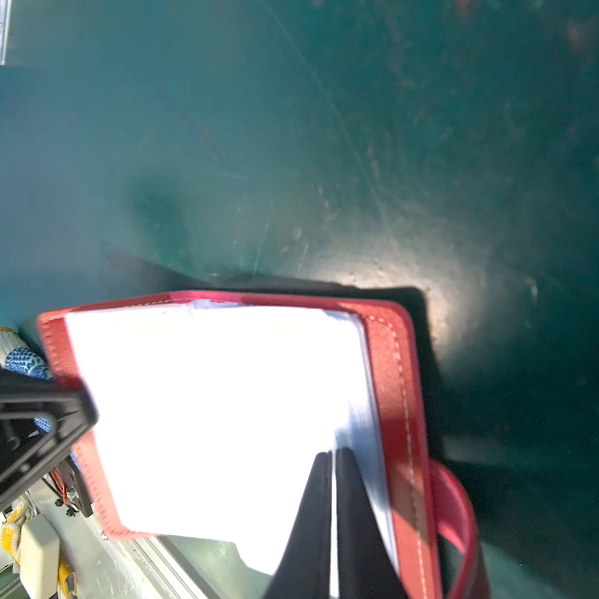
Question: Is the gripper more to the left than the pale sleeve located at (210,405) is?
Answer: no

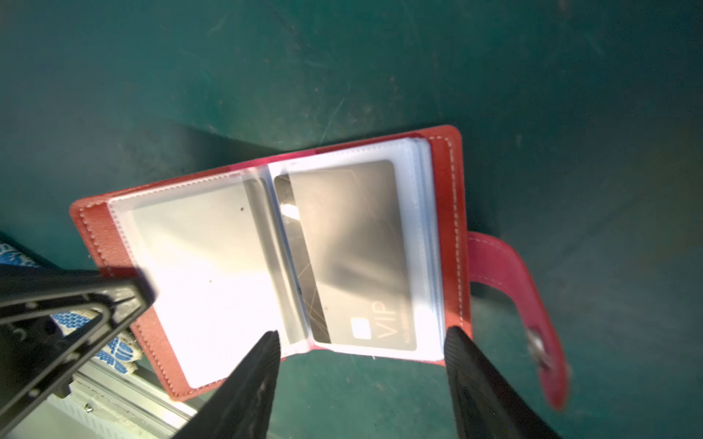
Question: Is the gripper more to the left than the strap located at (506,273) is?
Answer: yes

